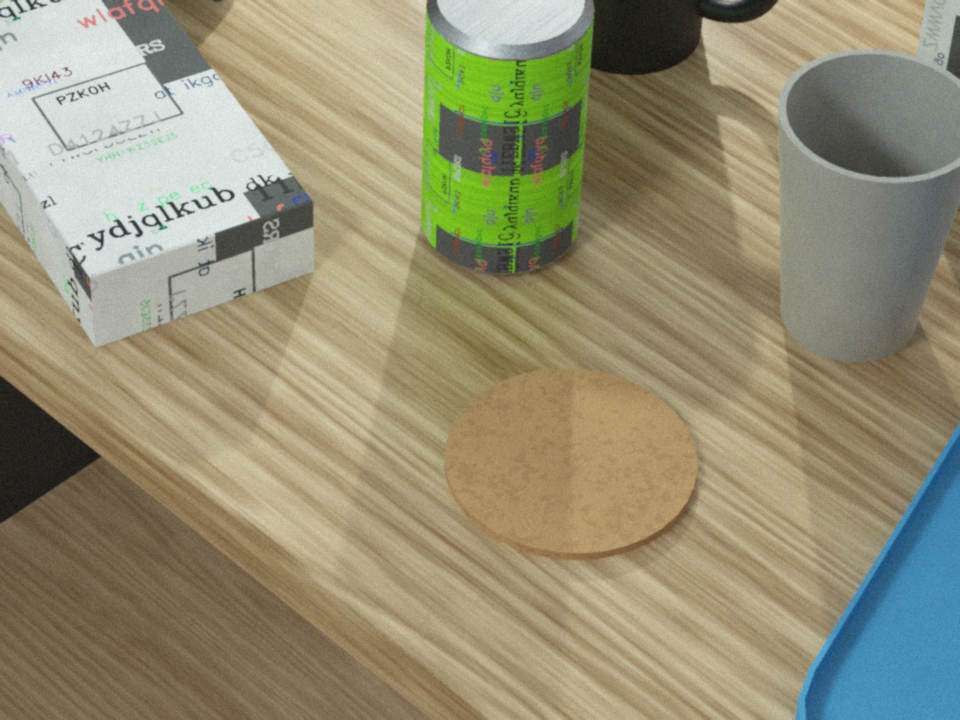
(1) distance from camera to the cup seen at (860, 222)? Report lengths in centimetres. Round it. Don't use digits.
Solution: one hundred fourteen centimetres
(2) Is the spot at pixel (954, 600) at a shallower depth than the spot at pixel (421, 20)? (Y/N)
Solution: Y
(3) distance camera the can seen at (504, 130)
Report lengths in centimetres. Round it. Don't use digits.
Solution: one hundred eighteen centimetres
